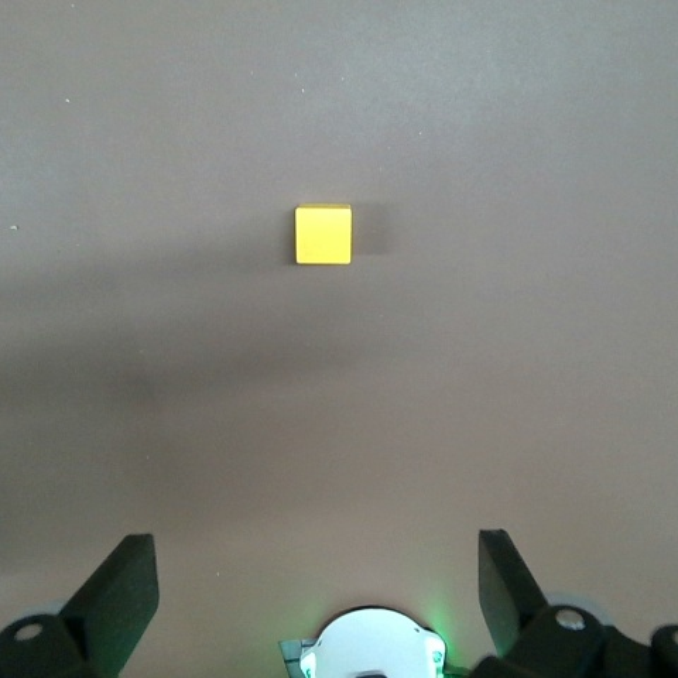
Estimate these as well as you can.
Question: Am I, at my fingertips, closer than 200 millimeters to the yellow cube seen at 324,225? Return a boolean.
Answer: false

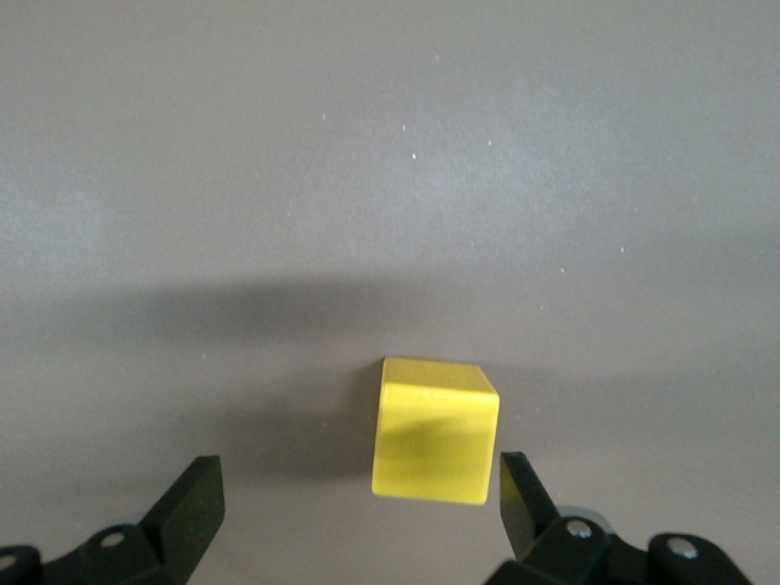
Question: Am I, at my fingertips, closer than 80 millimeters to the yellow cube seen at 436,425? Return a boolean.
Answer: true

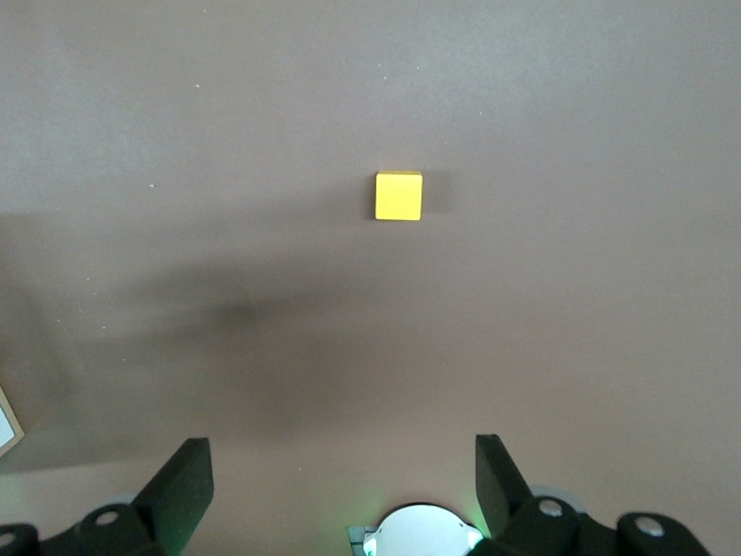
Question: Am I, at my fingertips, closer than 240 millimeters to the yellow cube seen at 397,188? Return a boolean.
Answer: false

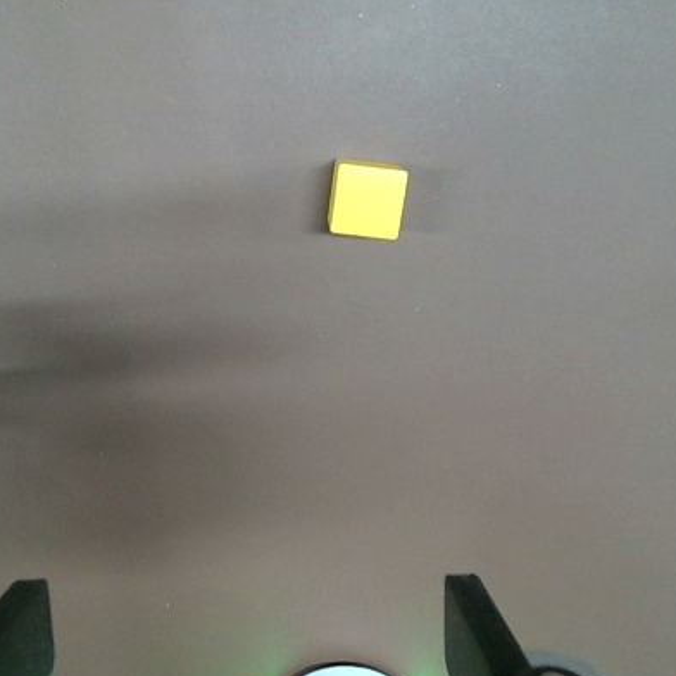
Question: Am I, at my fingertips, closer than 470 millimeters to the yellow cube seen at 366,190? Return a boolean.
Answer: true

